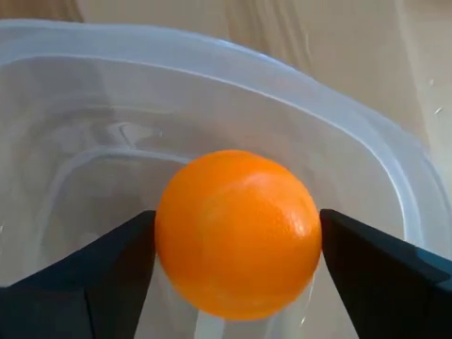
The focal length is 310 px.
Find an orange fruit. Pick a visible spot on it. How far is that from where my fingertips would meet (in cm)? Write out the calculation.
Where the fingertips would meet: pixel (242, 224), depth ≈ 10.9 cm
Orange fruit: pixel (237, 220), depth ≈ 8.5 cm
Ahead = object depth - fingertip depth = 8.5 - 10.9 = -2.4 cm
Right of the fingertips ≈ -0.4 cm
Down from the fingertips ≈ -0.5 cm
Total distance = sqrt(ahead^2 + right^2 + down^2) = sqrt((-2.4)^2 + (-0.4)^2 + (-0.5)^2) = 2.5 cm
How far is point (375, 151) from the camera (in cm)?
14.0
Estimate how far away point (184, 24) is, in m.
0.127
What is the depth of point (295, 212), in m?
0.088
